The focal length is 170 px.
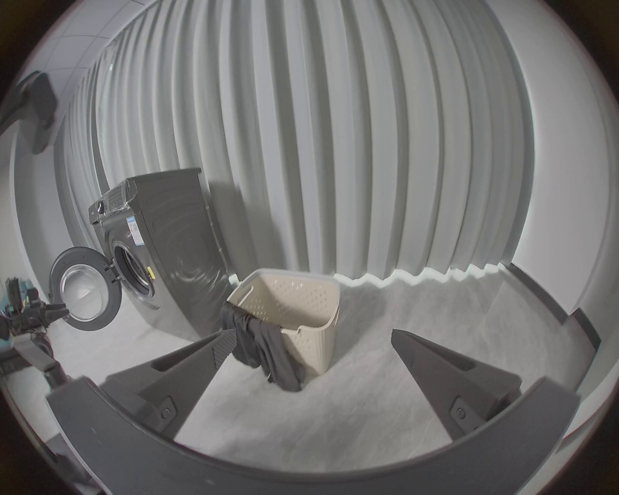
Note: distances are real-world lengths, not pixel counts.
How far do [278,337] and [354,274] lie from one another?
74.0cm

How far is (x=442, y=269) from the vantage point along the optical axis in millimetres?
1003

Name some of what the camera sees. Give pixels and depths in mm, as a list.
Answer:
- cream laundry basket (303,300): 723 mm
- grey washing machine (174,239): 588 mm
- black garment (268,347): 483 mm

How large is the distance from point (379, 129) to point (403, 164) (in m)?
0.23

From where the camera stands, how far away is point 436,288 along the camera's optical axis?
0.94m

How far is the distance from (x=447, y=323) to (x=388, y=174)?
33.91 inches

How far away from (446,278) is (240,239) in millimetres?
1492

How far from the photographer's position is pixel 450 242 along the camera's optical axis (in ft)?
2.94

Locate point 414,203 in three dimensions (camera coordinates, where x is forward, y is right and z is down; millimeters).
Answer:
(872, 611, -257)

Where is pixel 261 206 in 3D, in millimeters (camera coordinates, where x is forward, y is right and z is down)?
(980, -298, -244)

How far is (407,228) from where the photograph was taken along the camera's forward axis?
3.145 feet

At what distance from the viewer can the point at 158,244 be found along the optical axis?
0.51 metres

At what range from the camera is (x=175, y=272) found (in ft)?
1.91

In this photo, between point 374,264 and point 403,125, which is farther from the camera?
point 374,264

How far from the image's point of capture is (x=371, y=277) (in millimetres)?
1123

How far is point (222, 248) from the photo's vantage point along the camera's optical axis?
101.3 cm

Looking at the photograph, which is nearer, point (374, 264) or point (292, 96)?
point (292, 96)
